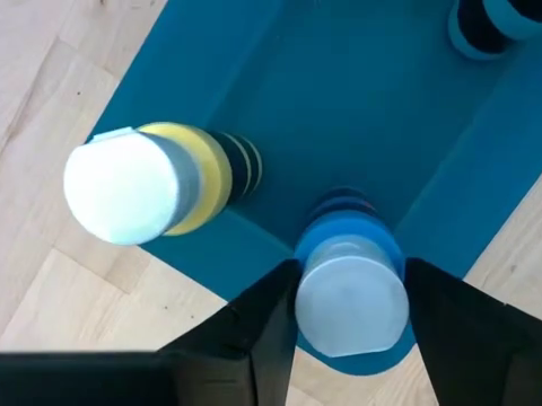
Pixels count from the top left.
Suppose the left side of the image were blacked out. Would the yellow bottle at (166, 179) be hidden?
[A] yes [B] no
[A]
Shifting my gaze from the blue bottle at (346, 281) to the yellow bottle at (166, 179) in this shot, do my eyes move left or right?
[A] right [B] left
[B]
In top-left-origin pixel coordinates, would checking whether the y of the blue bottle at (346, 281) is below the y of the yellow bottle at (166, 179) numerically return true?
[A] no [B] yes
[A]
